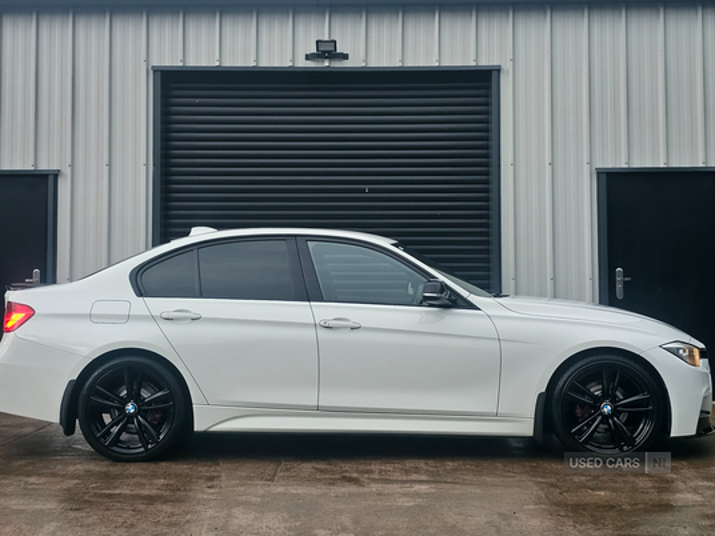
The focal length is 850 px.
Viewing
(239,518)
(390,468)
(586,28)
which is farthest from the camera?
(586,28)

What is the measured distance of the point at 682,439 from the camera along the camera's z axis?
6622 mm

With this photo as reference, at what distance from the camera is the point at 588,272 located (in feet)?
28.3

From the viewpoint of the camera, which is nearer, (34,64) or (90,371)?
(90,371)

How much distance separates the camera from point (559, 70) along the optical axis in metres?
8.83

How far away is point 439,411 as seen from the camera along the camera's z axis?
18.6 feet

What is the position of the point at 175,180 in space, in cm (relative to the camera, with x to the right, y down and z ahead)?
(-191, -92, 889)

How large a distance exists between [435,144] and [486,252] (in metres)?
1.24

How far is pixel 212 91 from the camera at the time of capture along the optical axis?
29.3 ft

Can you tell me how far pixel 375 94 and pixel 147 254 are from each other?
377 cm

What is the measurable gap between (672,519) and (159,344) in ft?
10.9

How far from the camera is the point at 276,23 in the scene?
888 centimetres

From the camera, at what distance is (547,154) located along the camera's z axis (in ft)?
28.7

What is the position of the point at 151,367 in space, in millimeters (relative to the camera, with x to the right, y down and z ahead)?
(-1386, 668, 5702)

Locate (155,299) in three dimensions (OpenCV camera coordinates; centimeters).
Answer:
(-139, 22, 584)

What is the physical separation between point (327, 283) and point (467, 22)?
4218 millimetres

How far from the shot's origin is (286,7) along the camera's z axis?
29.1ft

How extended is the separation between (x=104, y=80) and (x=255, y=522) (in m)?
5.92

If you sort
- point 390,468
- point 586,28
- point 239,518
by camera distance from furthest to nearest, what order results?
point 586,28 > point 390,468 > point 239,518

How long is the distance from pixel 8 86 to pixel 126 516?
594 cm

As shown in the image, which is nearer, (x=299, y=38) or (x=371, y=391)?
(x=371, y=391)

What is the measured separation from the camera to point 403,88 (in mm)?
8929
